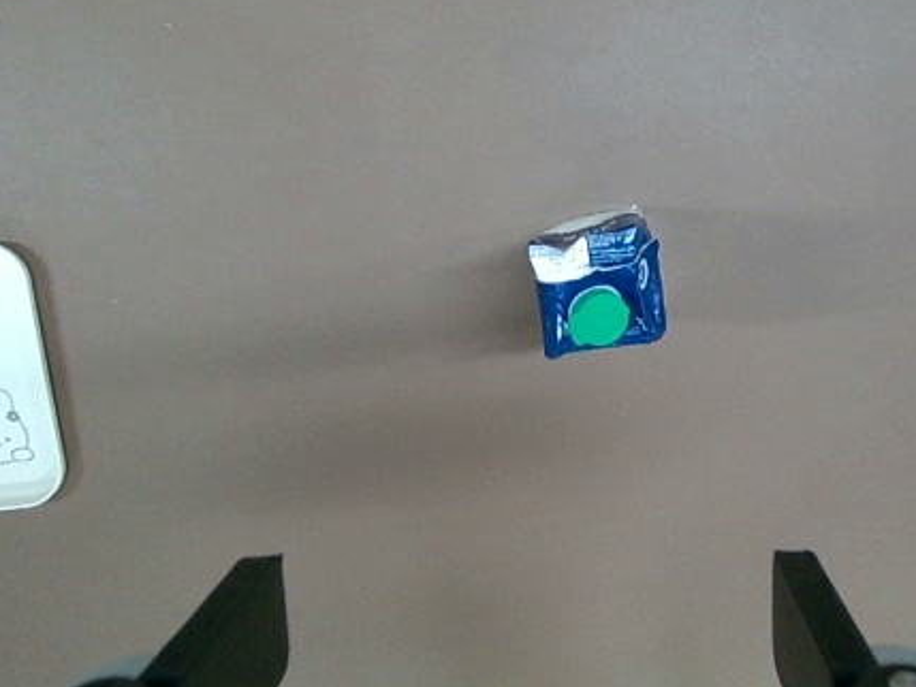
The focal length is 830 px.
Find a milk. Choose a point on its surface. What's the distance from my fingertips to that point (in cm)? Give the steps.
Where the fingertips would meet: pixel (529, 566), depth ≈ 16.4 cm
Milk: pixel (596, 299), depth ≈ 45.5 cm
Forward = object depth - fingertip depth = 45.5 - 16.4 = 29.1 cm
Right of the fingertips ≈ 1.8 cm
Down from the fingertips ≈ -4.1 cm
Total distance = sqrt(forward^2 + right^2 + down^2) = sqrt(29.1^2 + 1.8^2 + (-4.1)^2) = 29.4 cm
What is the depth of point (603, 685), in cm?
69.9
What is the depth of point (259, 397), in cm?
67.1
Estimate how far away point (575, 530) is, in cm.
68.1
